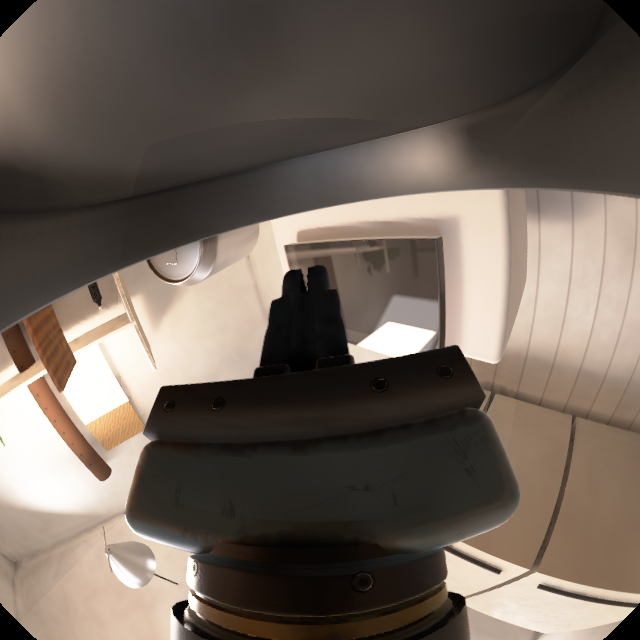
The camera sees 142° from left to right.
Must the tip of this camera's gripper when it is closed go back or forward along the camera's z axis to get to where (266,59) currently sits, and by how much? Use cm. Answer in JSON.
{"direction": "back", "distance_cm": 10.9}

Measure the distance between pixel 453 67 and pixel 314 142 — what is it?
0.109 metres

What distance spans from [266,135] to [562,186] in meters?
0.147

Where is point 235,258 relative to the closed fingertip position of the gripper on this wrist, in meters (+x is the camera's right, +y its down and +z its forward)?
(-0.086, -0.048, 0.114)

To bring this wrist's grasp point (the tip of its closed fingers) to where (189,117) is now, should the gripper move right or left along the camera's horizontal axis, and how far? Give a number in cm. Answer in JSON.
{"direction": "left", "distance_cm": 4.0}

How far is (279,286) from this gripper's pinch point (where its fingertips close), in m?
1.970

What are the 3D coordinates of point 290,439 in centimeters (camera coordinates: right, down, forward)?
(-0.7, 2.8, 5.6)

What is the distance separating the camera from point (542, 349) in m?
0.697

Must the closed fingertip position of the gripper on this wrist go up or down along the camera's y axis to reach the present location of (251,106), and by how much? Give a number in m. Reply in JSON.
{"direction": "up", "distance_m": 0.062}

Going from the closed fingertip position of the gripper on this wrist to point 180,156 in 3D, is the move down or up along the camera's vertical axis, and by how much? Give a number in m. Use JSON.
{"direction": "up", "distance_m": 0.064}

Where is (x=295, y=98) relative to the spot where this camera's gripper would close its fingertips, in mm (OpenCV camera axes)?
(-3, -66, -79)

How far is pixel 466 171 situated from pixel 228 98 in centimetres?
13.9

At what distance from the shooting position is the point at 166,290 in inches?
71.52

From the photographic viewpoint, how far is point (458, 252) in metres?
0.268

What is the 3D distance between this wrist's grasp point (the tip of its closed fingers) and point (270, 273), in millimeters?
2025

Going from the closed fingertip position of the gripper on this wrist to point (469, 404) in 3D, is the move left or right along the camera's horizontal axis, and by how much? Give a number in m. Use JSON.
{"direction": "right", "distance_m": 0.042}

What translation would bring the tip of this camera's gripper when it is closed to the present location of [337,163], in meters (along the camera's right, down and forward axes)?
(0.020, -0.103, 0.023)

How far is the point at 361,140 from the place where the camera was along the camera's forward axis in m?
0.152

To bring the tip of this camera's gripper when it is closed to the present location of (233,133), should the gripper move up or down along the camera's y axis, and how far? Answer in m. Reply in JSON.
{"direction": "up", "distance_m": 0.068}

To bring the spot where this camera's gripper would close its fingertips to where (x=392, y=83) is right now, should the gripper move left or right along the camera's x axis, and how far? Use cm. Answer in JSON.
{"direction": "right", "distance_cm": 3.4}
